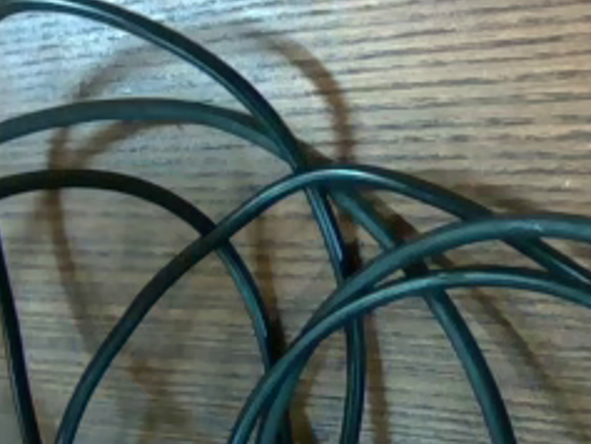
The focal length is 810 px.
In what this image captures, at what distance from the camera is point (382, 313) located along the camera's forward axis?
14.9 centimetres

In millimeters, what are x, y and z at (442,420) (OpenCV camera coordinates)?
(27, 36, 145)

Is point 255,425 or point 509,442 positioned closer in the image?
point 509,442

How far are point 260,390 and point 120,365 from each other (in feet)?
0.140

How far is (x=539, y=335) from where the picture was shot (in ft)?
0.445

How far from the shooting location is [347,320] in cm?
14.0

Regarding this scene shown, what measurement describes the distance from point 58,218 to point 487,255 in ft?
0.313

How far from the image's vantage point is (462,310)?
0.465 feet

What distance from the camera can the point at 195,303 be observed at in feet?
0.550

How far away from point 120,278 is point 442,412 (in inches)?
2.93

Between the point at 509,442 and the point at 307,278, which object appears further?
the point at 307,278

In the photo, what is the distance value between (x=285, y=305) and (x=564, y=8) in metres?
0.074

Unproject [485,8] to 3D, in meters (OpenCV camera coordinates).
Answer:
(0.032, -0.036, 0.137)

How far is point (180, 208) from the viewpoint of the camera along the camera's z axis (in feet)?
0.541

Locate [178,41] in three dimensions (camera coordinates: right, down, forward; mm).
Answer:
(-22, -34, 160)

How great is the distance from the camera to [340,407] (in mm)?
154

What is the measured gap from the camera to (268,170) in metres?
0.158

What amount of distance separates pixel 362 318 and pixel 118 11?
0.077 meters

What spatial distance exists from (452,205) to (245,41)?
5.3 centimetres

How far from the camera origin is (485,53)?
0.452 feet
